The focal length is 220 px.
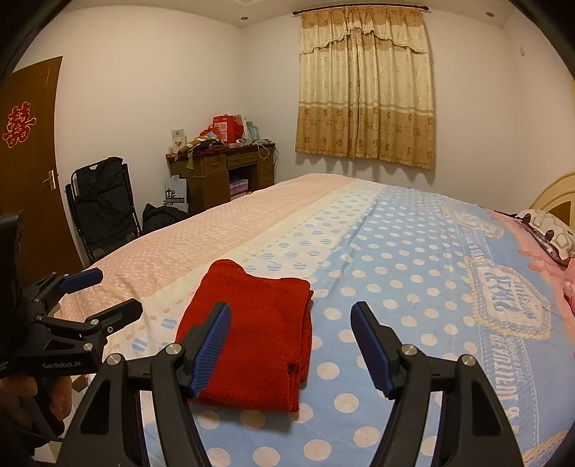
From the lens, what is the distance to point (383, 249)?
56.4 centimetres

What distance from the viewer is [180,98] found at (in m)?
1.75

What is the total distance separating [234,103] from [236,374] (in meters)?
3.06

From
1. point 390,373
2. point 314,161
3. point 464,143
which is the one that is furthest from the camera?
point 314,161

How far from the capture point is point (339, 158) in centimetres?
225.8

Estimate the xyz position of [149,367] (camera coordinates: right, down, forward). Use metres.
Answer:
(-0.056, 0.048, 0.065)

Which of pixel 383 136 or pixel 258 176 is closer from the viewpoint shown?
pixel 383 136

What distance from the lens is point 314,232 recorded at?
665 mm

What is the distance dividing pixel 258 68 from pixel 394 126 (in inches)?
74.98

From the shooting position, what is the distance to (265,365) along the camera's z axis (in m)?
0.23

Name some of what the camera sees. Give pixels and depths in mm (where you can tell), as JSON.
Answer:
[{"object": "cluttered wooden desk", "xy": [223, 168], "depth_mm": 1918}, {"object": "garment", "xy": [251, 323], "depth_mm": 287}, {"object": "door", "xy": [32, 161]}, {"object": "black folding chair", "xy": [100, 200]}]

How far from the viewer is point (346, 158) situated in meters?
2.21

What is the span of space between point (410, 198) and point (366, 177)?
124.5 centimetres

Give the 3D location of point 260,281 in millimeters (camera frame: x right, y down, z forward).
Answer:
(-52, 60, 387)

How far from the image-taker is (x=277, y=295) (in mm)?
350

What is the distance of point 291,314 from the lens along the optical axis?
30.2 centimetres

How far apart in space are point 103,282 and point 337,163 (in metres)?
2.37

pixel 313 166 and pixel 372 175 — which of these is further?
pixel 313 166
